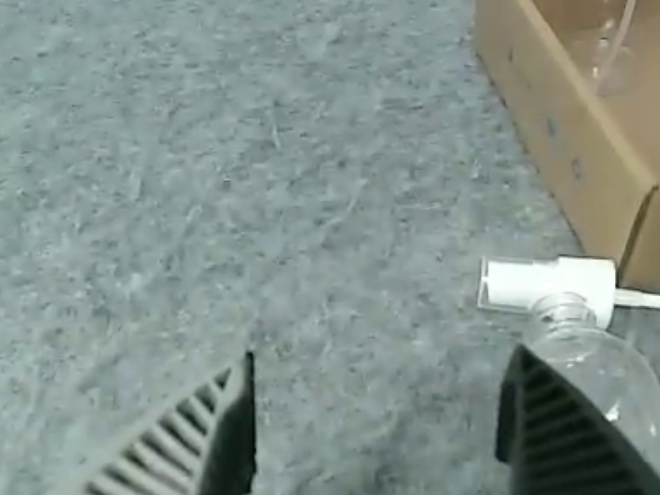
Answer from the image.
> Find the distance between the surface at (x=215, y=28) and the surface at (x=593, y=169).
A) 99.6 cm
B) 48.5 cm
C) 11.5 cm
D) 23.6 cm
D) 23.6 cm
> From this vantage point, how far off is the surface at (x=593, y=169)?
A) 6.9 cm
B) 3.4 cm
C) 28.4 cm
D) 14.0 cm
C) 28.4 cm
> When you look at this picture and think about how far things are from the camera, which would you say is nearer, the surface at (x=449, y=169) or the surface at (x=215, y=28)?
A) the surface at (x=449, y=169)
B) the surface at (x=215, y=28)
A) the surface at (x=449, y=169)
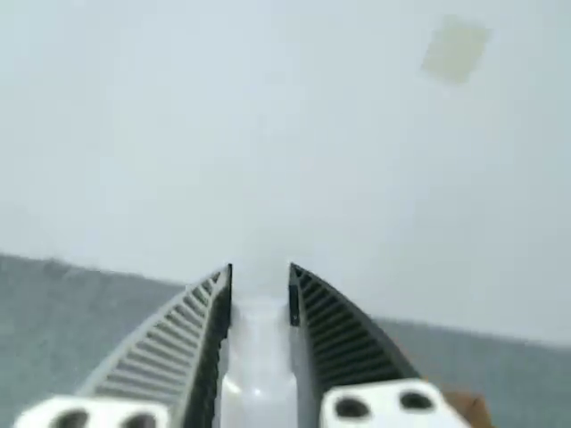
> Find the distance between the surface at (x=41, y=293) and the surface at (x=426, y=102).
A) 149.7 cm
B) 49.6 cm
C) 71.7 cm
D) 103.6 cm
B) 49.6 cm
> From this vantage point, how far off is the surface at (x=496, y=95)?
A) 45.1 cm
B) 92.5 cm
A) 45.1 cm
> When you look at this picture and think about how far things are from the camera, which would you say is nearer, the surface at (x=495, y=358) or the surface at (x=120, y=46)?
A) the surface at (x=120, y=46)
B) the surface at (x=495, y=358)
A) the surface at (x=120, y=46)
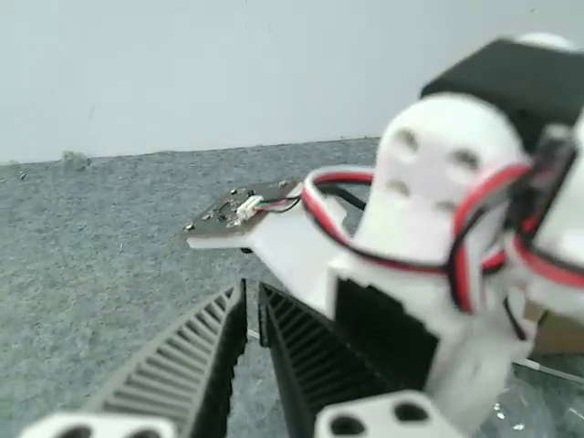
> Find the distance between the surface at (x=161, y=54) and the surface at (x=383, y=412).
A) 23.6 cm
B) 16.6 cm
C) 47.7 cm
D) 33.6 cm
C) 47.7 cm
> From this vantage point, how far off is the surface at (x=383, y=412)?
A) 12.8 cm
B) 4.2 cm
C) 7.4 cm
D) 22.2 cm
C) 7.4 cm
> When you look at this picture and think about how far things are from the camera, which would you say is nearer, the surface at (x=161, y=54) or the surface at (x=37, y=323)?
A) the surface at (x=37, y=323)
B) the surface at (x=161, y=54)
A) the surface at (x=37, y=323)
